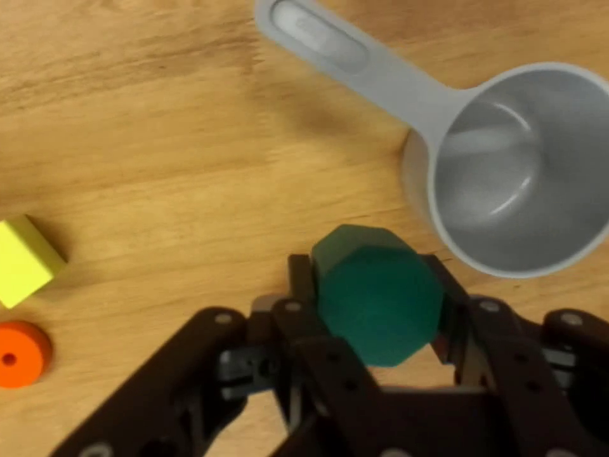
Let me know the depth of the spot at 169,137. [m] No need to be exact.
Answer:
It's about 0.23 m away.
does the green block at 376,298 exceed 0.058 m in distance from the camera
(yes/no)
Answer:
Yes
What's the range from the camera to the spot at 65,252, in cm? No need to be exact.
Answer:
Close to 24 cm.
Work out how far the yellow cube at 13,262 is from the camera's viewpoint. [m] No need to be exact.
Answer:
Estimated at 0.21 m.
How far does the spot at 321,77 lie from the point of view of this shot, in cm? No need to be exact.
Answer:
Close to 23 cm.
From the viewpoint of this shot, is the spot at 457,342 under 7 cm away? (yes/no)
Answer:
No
